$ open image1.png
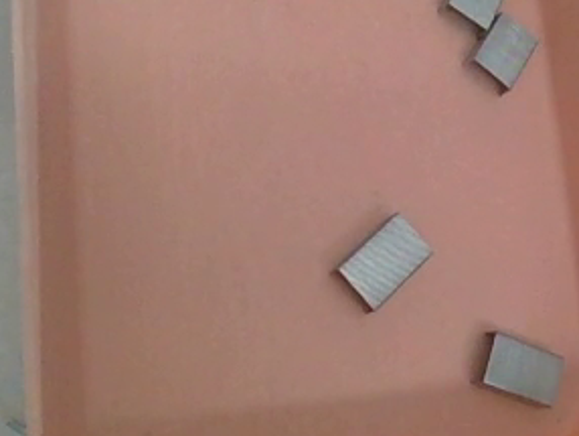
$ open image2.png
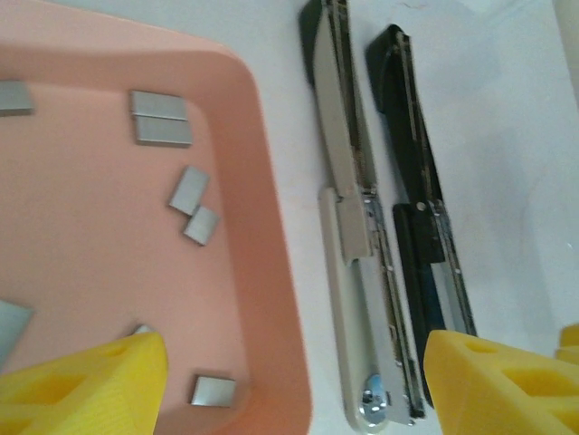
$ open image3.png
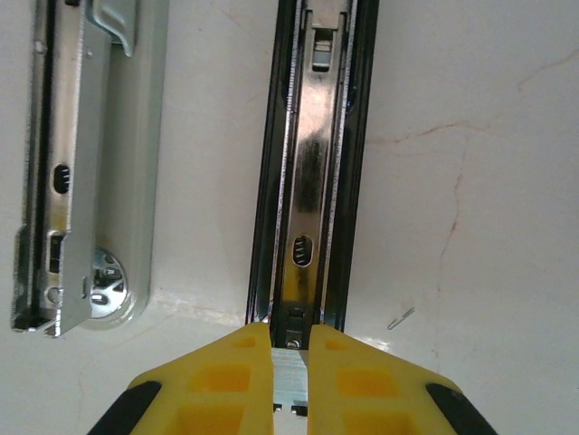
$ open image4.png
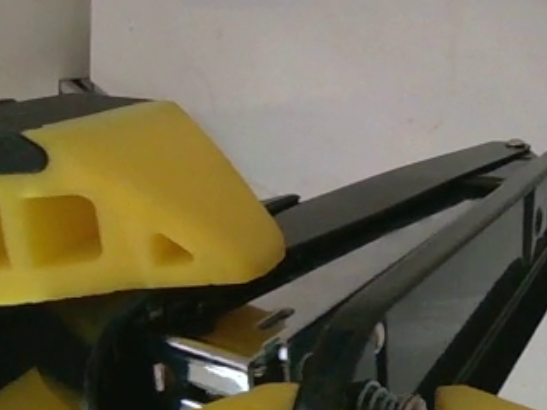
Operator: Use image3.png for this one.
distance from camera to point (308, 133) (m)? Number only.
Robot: 0.098
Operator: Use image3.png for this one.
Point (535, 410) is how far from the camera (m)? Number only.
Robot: 0.131
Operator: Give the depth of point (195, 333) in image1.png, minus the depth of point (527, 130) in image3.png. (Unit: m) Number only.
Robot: 0.048
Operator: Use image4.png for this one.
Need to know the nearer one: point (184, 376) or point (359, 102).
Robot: point (184, 376)
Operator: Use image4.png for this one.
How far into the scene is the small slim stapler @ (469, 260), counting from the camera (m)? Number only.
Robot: 0.113
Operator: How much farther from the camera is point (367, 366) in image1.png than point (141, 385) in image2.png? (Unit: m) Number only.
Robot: 0.093
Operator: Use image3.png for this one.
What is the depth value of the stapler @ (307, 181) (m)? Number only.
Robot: 0.099
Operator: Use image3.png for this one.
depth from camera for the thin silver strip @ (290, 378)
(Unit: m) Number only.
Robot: 0.100
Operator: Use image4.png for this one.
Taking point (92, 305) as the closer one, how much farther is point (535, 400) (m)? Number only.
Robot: 0.170
